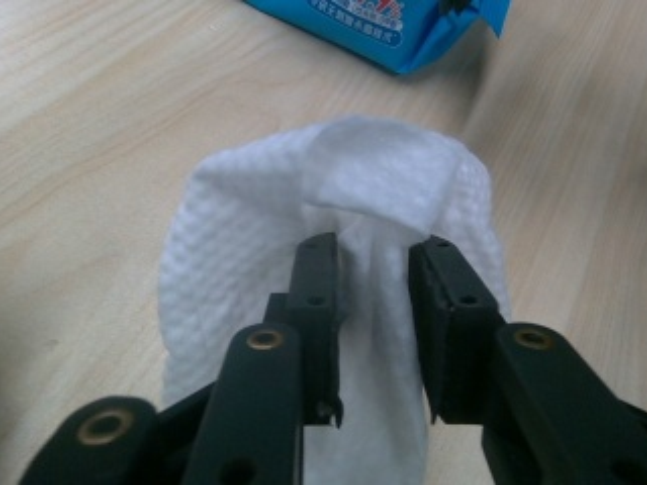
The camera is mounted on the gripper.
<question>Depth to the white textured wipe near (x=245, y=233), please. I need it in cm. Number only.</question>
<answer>8.9</answer>
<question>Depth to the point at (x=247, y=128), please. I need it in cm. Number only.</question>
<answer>15.7</answer>
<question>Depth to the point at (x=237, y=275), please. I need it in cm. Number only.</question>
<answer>9.1</answer>
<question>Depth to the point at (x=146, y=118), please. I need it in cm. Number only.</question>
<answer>14.9</answer>
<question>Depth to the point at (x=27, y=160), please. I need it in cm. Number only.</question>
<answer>13.3</answer>
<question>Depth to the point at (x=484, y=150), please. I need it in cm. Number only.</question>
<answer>17.9</answer>
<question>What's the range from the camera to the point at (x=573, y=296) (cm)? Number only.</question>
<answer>15.8</answer>
